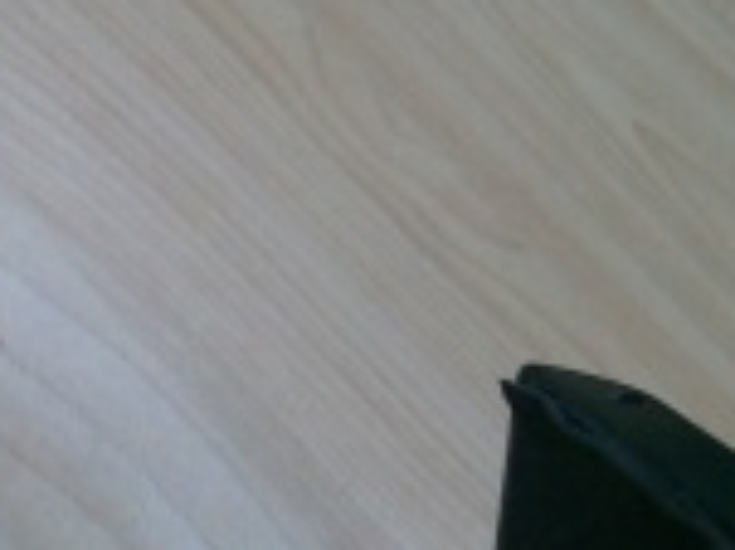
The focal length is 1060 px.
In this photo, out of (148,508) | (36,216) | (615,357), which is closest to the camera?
(148,508)

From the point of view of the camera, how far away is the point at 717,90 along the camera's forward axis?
333 mm

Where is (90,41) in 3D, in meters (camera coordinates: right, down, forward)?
(-0.066, -0.056, 0.249)

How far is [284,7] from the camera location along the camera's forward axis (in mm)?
280

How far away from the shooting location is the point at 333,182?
10.15 inches

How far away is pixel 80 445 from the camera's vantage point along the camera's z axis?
0.652ft

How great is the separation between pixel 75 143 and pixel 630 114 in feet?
0.508

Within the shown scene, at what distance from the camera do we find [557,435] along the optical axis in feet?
0.304

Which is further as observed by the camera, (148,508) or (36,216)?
(36,216)

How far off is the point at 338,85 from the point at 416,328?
0.222 feet

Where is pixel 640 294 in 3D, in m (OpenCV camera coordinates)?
(0.063, 0.006, 0.280)

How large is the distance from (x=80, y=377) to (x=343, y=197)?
82 millimetres

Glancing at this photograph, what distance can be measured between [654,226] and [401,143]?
0.069 meters

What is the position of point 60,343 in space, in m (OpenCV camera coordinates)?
(-0.062, 0.013, 0.208)

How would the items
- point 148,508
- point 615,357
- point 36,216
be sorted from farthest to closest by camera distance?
point 615,357 → point 36,216 → point 148,508

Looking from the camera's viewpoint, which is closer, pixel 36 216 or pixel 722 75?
pixel 36 216

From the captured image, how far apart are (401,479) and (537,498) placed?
0.133 metres

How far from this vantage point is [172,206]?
23.6 cm

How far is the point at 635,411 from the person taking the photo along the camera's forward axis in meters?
0.094

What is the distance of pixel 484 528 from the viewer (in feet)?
0.752

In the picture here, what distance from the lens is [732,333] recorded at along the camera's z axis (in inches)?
11.30

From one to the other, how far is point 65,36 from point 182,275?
0.221ft
